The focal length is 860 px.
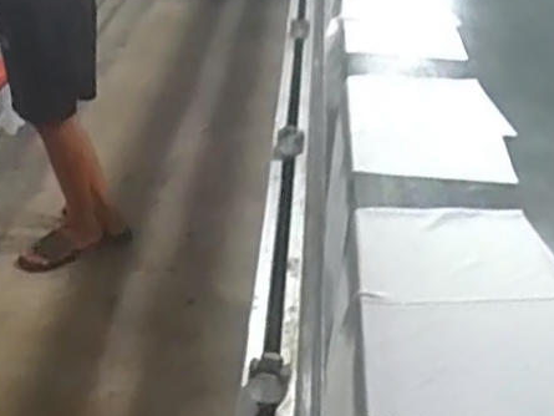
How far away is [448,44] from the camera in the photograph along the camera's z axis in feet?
7.319

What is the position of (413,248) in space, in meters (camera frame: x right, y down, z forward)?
(0.172, 0.051, 1.097)

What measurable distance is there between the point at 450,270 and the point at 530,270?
9.2 centimetres

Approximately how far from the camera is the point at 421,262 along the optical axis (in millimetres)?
1073

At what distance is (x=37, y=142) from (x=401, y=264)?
1663mm

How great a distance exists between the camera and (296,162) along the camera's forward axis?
1.176m

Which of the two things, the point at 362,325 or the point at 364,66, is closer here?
the point at 362,325

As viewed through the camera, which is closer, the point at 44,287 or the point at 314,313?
the point at 314,313

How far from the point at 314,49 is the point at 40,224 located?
1391 mm

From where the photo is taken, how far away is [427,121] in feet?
4.461

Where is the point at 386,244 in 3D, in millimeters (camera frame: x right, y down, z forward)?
(138, 47, 1102)

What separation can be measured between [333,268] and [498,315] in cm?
19.3

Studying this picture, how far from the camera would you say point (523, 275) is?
103.5 centimetres

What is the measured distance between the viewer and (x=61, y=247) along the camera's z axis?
284.1 cm

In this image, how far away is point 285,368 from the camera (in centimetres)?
80.0

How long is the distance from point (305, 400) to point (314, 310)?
142 mm

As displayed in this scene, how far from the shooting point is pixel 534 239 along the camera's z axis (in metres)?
1.085

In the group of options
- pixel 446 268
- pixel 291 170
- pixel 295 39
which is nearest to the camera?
pixel 446 268

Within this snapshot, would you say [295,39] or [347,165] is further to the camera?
[295,39]

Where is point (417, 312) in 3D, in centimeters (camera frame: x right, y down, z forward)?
(16.2, 12.0, 100.4)

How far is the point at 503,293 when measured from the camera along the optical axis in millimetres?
1020

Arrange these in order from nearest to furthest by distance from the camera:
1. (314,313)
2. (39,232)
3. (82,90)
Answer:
(314,313) < (82,90) < (39,232)

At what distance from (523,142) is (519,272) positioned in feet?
1.505
